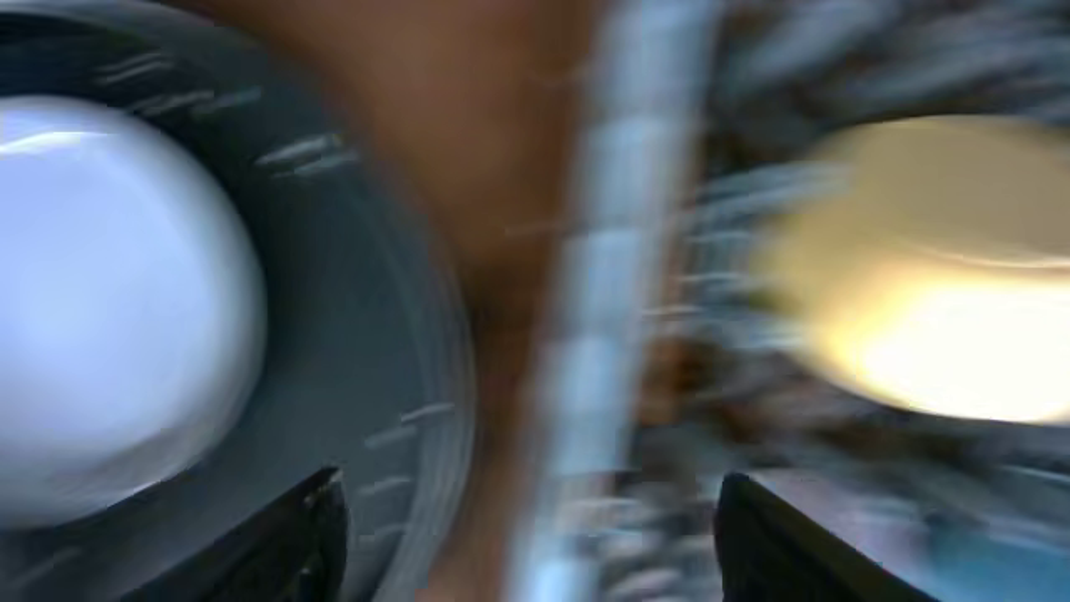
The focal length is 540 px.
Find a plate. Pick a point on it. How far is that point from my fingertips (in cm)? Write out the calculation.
Where the fingertips would meet: pixel (528, 499), depth ≈ 9.5 cm
Plate: pixel (116, 310), depth ≈ 27.2 cm
Forward = object depth - fingertip depth = 27.2 - 9.5 = 17.7 cm
Right of the fingertips ≈ -20.9 cm
Down from the fingertips ≈ -3.0 cm
Straight-line distance = √(forward² + right² + down²) = √(17.7² + (-20.9)² + (-3.0)²) = 27.6 cm
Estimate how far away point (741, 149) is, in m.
0.245
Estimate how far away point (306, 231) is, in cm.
26.9
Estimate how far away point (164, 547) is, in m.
0.286
